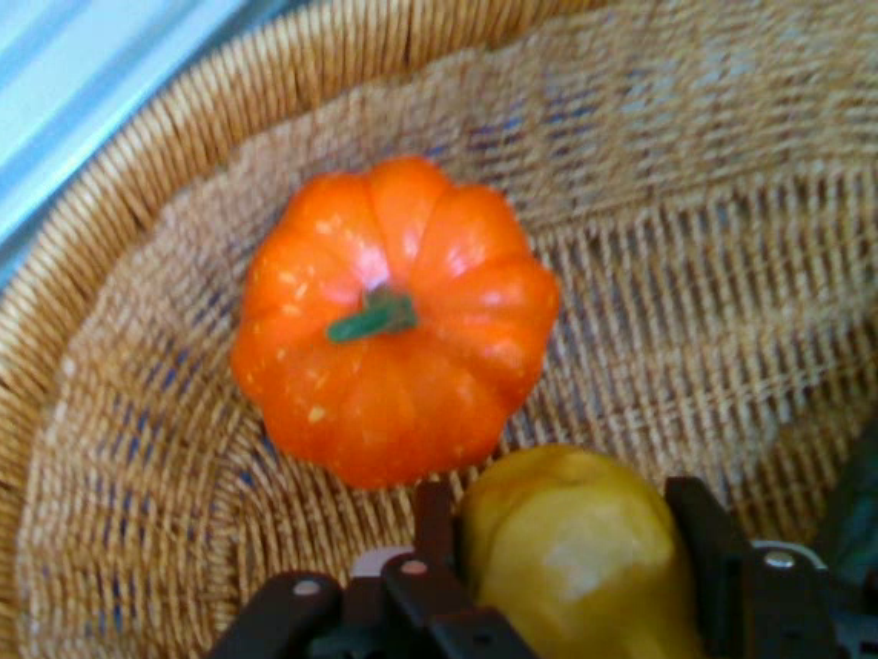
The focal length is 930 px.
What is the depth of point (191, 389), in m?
0.26
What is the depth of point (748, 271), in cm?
26.4
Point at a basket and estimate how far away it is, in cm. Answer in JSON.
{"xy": [679, 149], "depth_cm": 26.6}
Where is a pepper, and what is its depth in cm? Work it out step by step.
Pixel: (573, 546)
Opposite edges: (464, 570), (686, 554)
Span in the image = sqrt((686 - 464)^2 + (570 - 554)^2) = 223 px
True span: about 3.7 cm
Depth = focal length * true span / span in the image = 930 * 3.7 / 223 = 15.4 cm
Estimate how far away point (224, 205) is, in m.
0.24
